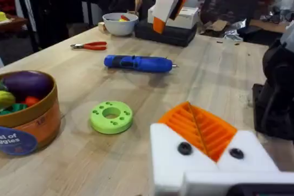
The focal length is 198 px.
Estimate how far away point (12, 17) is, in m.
1.44
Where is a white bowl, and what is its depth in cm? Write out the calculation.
Pixel: (119, 23)
Edges: (104, 24), (134, 24)
Size in pixels = 134 - 104 = 30 px
True size ~ 12.7 cm
Distance = focal length * true size / size in pixels = 198 * 12.7 / 30 = 83.8 cm
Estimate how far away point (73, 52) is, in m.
0.70
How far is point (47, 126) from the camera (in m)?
0.33
